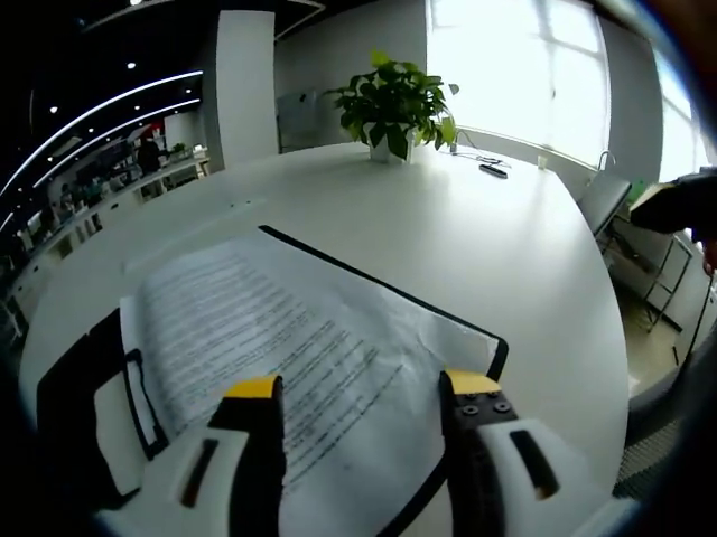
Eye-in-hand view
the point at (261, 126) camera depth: 221 centimetres
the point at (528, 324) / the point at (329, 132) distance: 315 centimetres
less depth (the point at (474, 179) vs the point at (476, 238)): the point at (476, 238)
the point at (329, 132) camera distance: 267 centimetres
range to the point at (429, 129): 61 centimetres
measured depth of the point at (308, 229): 29 centimetres
